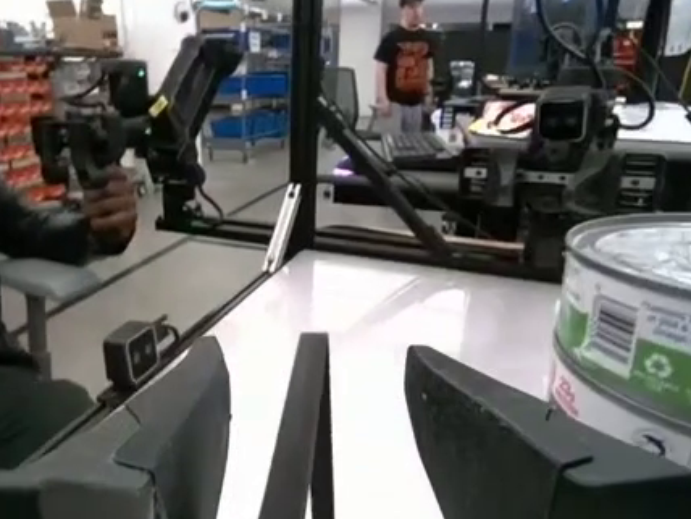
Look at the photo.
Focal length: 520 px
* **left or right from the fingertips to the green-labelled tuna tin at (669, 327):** Right
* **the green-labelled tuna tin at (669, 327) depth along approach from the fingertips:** 13 millimetres
